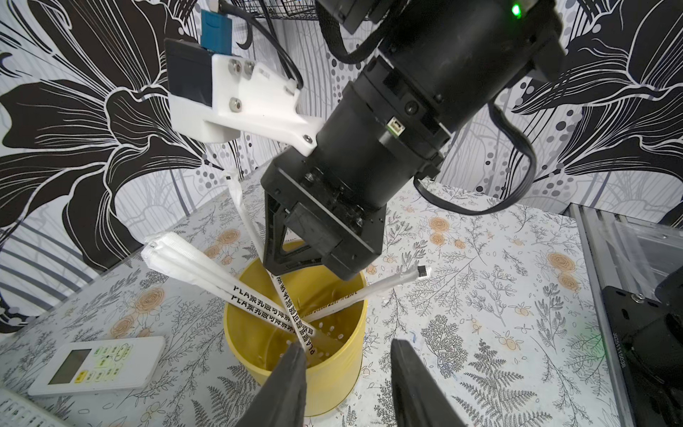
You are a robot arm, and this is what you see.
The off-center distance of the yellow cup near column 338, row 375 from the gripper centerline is 0.6 cm left.
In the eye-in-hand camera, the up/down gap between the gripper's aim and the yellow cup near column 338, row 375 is 10.1 cm down.
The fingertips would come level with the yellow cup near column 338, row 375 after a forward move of 5.2 cm.
